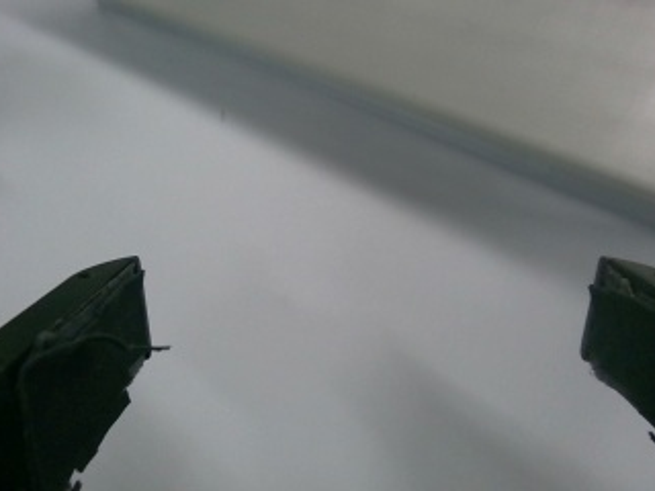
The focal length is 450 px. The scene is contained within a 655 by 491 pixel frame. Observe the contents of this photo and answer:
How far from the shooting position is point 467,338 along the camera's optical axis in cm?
14.9

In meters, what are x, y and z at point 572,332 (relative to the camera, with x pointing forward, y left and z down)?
(0.146, -0.081, 0.029)

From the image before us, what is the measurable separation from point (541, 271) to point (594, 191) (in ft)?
0.132

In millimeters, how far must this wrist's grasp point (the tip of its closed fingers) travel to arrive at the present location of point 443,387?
55

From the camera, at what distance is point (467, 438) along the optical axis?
132 mm

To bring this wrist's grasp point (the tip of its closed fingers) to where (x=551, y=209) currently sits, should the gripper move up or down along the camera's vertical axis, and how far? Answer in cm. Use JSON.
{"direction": "up", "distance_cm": 2.3}

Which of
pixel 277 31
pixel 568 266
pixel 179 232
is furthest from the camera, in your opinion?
pixel 277 31

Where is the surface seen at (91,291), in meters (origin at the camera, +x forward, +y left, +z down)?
(0.074, 0.040, 0.008)

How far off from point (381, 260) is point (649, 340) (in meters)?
0.103

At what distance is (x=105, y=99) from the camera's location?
0.258 metres

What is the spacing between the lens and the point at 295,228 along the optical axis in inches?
7.28

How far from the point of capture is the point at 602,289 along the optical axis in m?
0.083

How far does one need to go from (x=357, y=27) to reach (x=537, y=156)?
12.4 centimetres

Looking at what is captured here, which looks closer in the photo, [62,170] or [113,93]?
[62,170]

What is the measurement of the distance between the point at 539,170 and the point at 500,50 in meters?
0.072

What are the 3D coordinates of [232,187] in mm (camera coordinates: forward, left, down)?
(204, 44, -27)

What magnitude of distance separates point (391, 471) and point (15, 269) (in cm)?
17.6

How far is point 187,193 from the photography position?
0.672 ft

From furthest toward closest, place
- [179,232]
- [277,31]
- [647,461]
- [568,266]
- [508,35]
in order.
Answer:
1. [277,31]
2. [508,35]
3. [179,232]
4. [568,266]
5. [647,461]

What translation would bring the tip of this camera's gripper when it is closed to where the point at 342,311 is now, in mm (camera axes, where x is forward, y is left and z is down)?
(48, 3, 15)

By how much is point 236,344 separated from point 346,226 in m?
0.064

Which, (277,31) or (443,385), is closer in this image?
(443,385)

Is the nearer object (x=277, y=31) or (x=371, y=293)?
(x=371, y=293)

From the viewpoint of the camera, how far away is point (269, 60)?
244mm

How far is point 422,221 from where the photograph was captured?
179mm

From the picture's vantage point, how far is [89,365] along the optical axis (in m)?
0.069

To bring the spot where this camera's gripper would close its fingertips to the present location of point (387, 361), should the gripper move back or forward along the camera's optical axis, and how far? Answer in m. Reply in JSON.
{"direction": "forward", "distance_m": 0.036}
